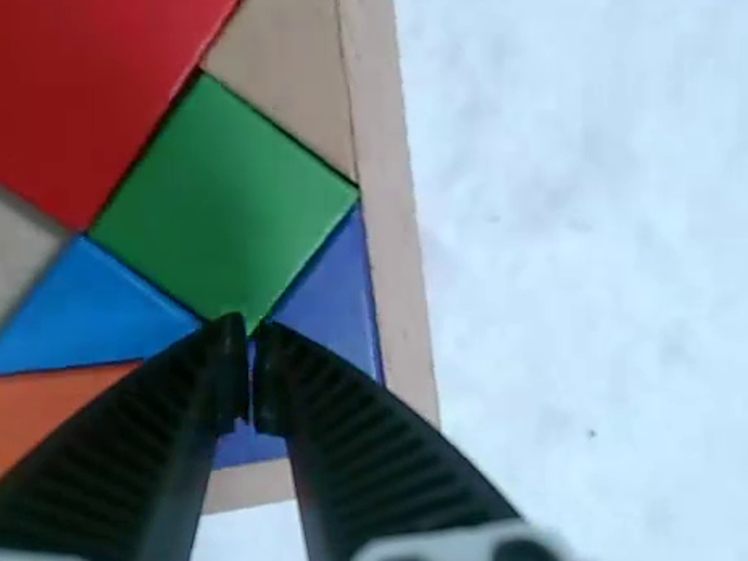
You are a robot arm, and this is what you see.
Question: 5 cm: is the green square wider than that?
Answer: No.

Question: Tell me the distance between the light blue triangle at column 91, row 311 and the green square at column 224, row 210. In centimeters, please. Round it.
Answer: Roughly 3 cm.

